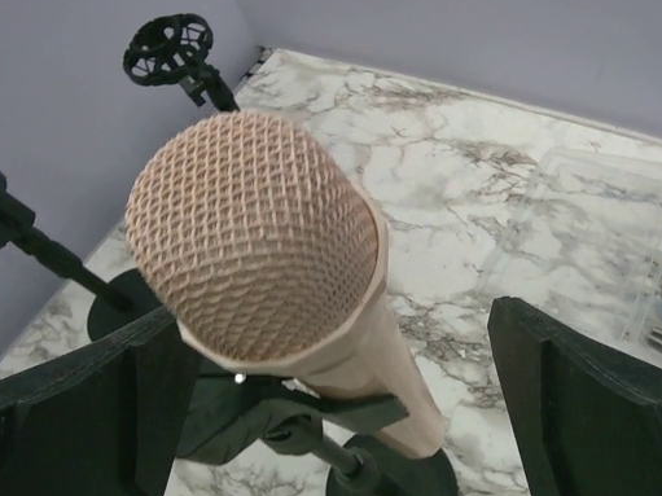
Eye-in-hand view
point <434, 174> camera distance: 577 millimetres
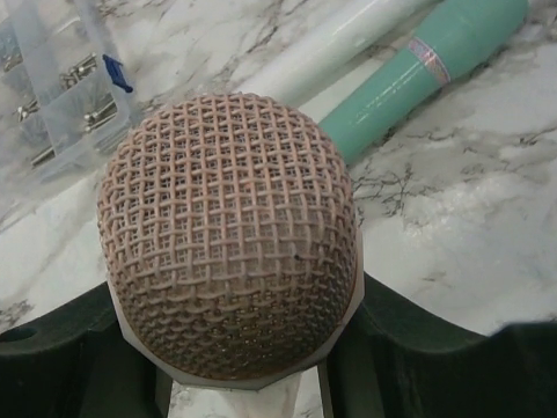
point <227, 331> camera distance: 81 millimetres
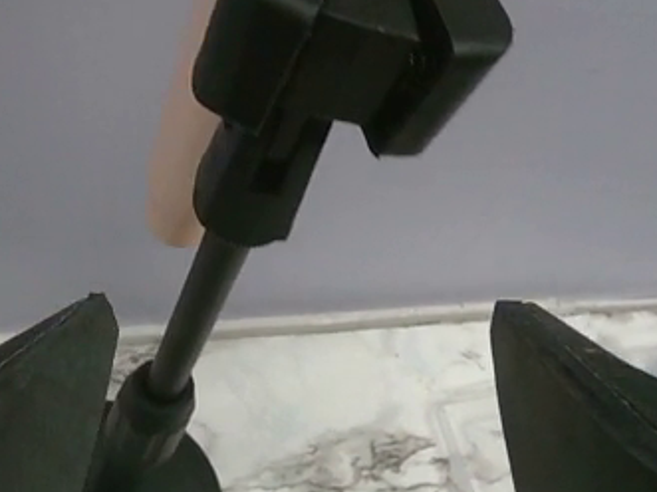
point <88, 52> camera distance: 248 millimetres
